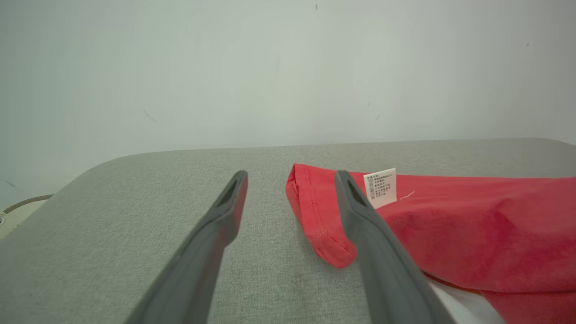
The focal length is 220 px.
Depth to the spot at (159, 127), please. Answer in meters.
0.508 meters
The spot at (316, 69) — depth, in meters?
0.485 meters
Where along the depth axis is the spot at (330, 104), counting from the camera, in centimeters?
52.2 centimeters
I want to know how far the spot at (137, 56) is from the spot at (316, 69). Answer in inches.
14.7 inches
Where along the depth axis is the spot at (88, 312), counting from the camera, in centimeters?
14.8 centimeters
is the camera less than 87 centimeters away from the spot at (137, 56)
Yes
